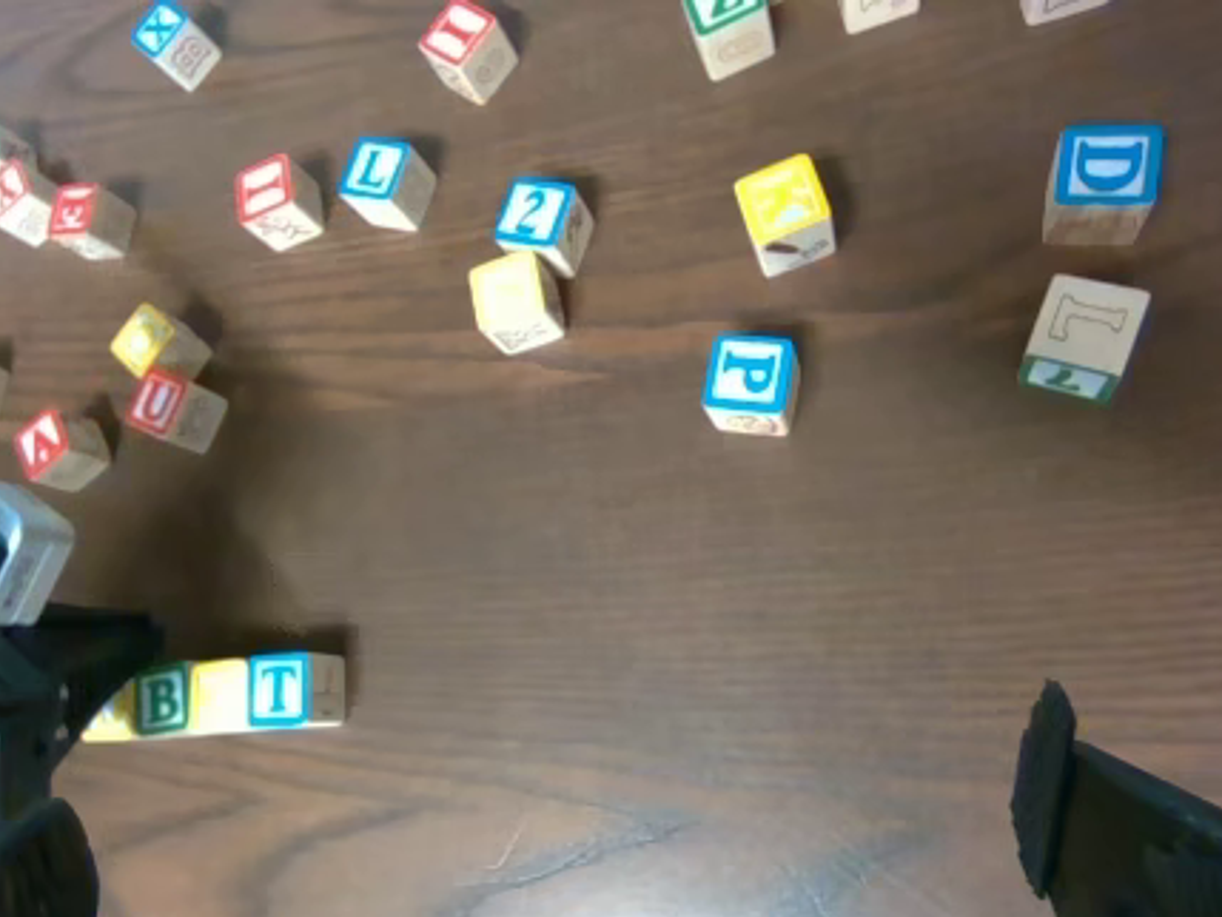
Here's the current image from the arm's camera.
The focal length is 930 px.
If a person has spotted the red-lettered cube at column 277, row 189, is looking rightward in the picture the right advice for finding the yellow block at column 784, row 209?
Yes
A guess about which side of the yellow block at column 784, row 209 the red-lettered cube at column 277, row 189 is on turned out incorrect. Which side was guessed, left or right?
Right
